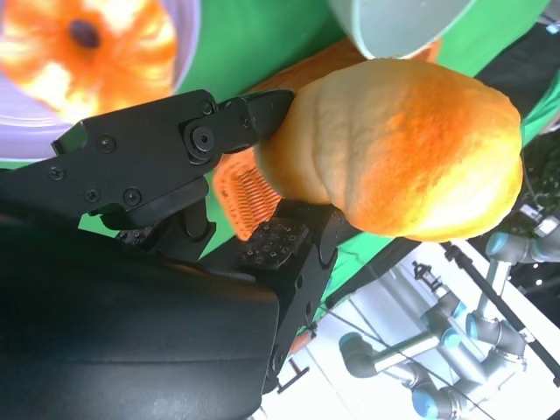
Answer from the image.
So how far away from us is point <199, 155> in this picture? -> 0.111 m
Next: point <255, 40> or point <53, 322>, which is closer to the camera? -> Point <53, 322>
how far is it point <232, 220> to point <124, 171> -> 0.302 m
